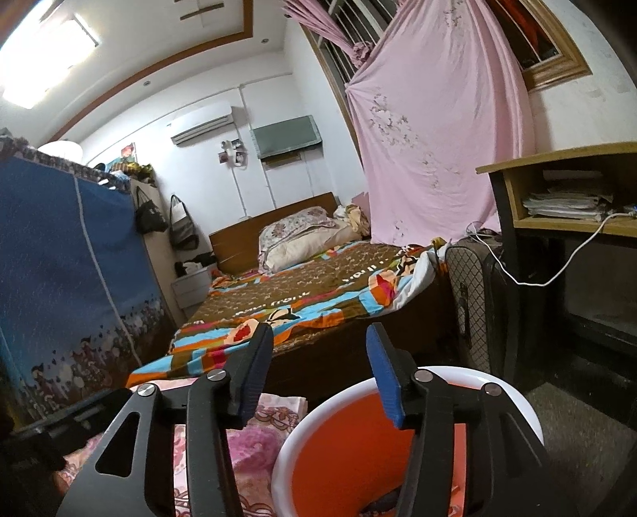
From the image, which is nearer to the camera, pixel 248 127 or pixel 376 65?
pixel 376 65

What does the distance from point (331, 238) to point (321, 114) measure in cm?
133.3

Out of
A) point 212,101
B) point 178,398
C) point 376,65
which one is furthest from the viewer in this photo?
point 212,101

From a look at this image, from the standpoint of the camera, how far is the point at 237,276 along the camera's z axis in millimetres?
2388

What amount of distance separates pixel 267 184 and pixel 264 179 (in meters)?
0.071

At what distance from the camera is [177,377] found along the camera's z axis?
0.585 metres

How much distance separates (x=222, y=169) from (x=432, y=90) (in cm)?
229.9

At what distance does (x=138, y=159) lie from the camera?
7.303 ft

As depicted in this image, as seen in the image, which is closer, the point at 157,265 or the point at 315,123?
the point at 157,265

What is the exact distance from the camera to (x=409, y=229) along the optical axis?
140.3 cm

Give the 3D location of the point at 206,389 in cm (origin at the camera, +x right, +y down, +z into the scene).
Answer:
(-3.6, 4.0, 6.7)

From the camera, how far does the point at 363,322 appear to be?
0.675 m

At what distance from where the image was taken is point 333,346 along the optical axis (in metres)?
0.669

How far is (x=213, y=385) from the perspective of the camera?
69mm

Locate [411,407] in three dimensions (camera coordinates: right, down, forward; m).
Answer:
(0.031, 0.046, 0.065)

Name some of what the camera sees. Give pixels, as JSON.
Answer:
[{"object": "wooden desk", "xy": [565, 191]}, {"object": "blue fabric wardrobe", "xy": [67, 274]}, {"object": "striped blanket", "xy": [302, 306]}]

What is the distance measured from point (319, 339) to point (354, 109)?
1.675 meters

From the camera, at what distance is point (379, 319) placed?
0.675 meters
